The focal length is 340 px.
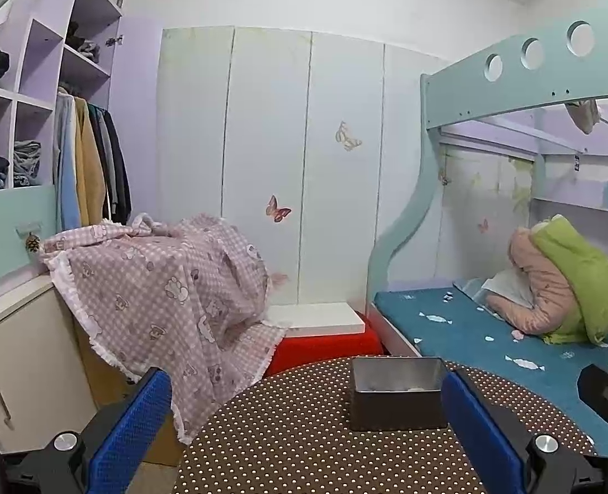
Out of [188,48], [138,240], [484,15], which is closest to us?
[138,240]

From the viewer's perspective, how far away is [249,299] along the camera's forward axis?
1.391 metres

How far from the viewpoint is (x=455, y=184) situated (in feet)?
5.825

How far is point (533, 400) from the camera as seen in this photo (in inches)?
16.63

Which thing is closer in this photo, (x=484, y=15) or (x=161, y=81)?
(x=161, y=81)

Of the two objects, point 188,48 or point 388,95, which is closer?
point 188,48

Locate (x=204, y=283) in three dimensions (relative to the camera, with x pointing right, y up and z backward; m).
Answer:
(-0.306, -0.107, -1.003)

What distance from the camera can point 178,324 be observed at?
90.0cm

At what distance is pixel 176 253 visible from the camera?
2.953 ft

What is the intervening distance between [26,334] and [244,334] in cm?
90.4

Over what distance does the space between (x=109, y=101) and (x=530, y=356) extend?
2170mm

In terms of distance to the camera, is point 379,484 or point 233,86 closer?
point 379,484

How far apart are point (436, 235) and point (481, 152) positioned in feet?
1.920

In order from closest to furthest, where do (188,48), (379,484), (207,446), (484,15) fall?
(379,484) < (207,446) < (188,48) < (484,15)

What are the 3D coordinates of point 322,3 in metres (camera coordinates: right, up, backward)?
(0.095, 1.336, -1.498)

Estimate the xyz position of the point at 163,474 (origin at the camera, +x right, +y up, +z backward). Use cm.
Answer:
(-53.9, -84.5, -98.4)

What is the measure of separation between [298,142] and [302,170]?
144 millimetres

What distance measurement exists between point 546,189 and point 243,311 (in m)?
1.960

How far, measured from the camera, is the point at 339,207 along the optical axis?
5.625ft

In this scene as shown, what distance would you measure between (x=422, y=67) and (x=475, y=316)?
136.8 centimetres

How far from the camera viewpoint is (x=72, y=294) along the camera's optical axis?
0.855m

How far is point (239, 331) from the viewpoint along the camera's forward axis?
138.5 cm

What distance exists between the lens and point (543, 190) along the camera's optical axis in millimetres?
1779
